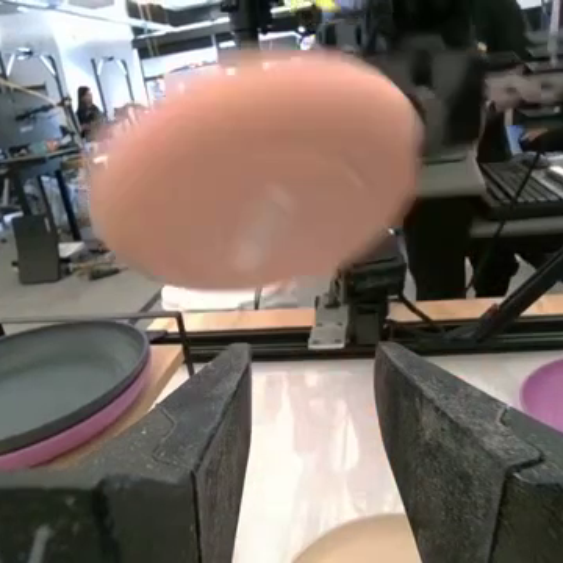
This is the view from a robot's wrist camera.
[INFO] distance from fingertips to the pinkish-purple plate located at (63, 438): 26.7 cm
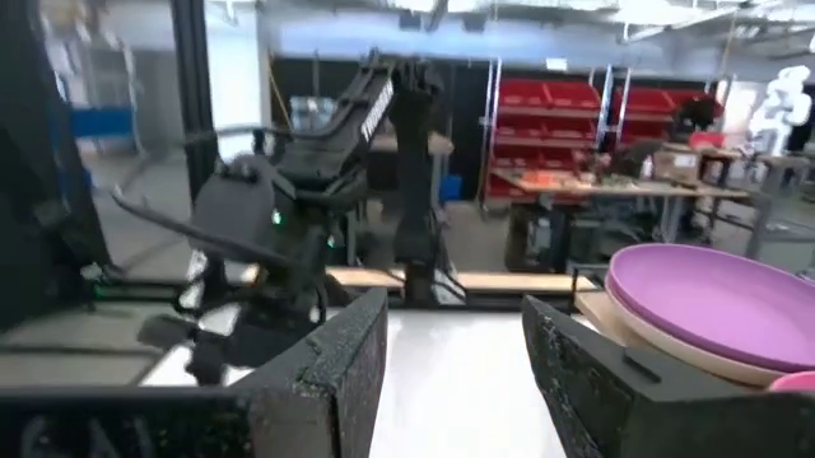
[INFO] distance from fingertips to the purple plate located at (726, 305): 41.0 cm
